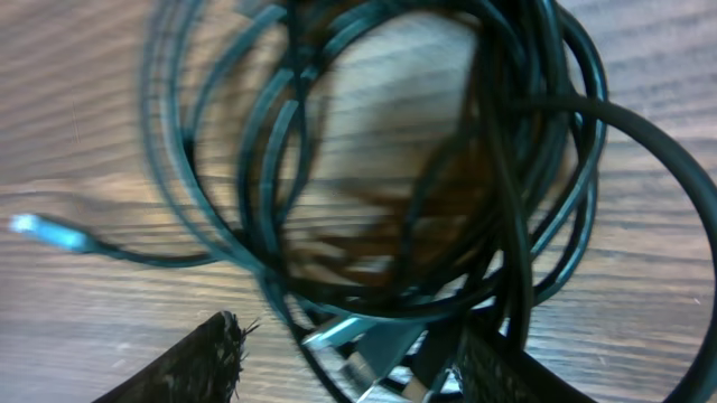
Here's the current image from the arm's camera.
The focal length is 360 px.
hand lateral shift for the small plug at [58, 234] (millimeters; count left as positive): 141
TCP to the small plug at [58, 234] along tool axis (millimeters): 76
